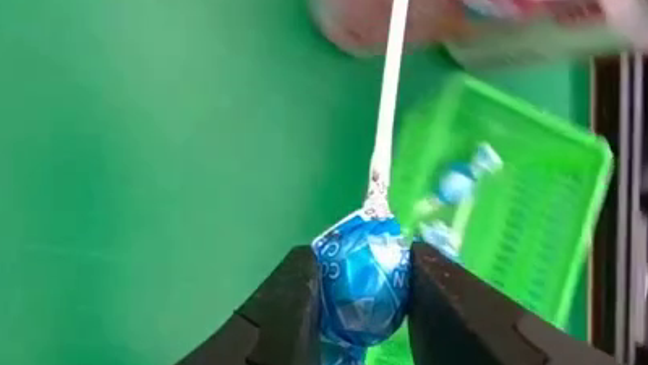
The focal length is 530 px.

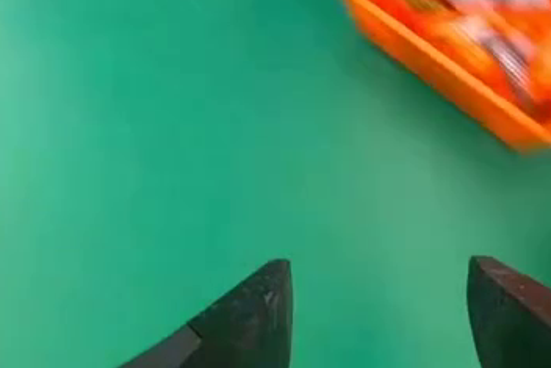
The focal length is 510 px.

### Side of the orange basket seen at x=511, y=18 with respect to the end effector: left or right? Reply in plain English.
To bring the tool in line with the orange basket seen at x=511, y=18, nudge it right.

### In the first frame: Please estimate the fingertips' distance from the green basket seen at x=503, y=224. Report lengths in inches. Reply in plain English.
The gap from the gripper tips to the green basket seen at x=503, y=224 is around 9.5 inches.

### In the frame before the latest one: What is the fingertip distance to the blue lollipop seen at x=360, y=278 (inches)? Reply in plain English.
The gap from the gripper tips to the blue lollipop seen at x=360, y=278 is around 0.5 inches.

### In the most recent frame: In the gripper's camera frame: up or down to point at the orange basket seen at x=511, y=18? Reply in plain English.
For pointing at the orange basket seen at x=511, y=18, the required shift in the wrist image is up.

